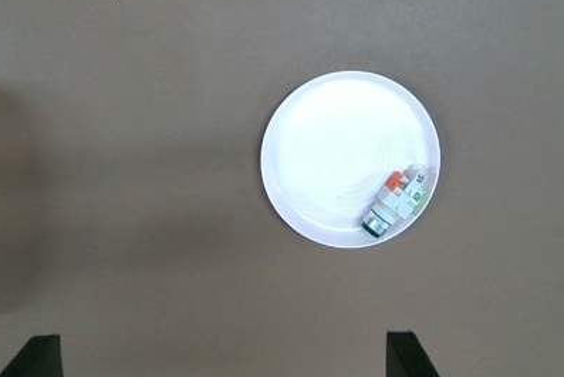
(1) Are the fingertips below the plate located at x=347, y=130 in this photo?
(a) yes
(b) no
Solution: a
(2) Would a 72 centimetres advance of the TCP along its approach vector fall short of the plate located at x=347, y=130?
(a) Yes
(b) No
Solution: b
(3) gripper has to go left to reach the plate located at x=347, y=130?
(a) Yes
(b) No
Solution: b
